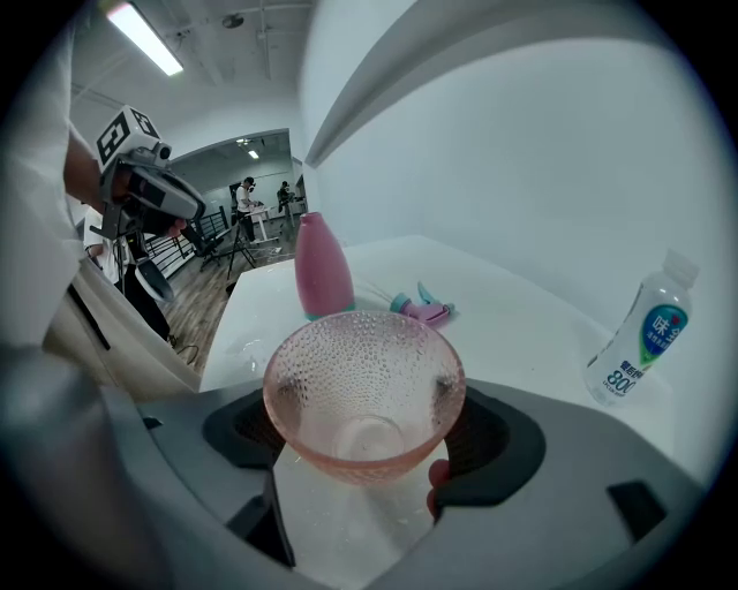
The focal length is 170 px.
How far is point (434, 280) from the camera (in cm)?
33.7
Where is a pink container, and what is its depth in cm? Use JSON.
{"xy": [321, 267], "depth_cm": 21.7}
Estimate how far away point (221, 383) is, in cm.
16.7
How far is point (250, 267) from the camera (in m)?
2.593
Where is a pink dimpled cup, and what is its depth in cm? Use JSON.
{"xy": [364, 392], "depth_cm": 10.0}
